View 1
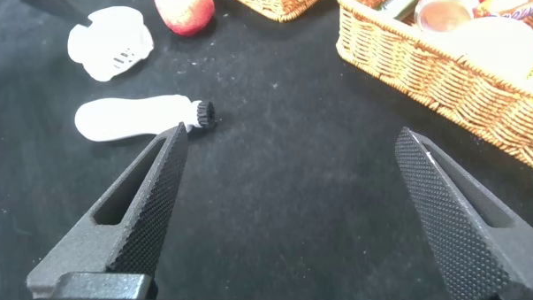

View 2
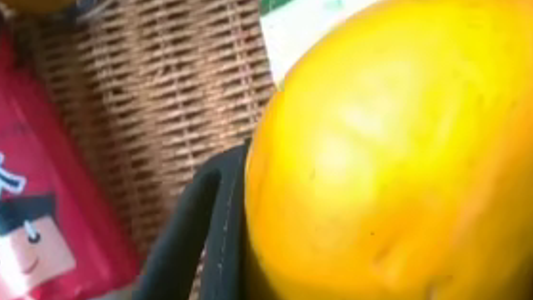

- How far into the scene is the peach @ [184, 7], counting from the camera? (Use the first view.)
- Somewhere near 34.6 centimetres.
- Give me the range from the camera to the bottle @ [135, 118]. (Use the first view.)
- It's 29.7 centimetres away.
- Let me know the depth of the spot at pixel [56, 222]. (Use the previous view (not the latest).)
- 28.7 centimetres or so.
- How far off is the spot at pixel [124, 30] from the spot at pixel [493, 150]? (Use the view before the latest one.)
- approx 41.9 centimetres
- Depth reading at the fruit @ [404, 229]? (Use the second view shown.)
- It's 9.4 centimetres away.
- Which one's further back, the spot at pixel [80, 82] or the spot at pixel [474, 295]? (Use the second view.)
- The spot at pixel [80, 82] is more distant.
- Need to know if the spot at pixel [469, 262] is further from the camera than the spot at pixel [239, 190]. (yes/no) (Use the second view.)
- no
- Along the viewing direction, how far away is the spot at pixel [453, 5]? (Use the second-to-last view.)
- Roughly 25.1 centimetres from the viewpoint.
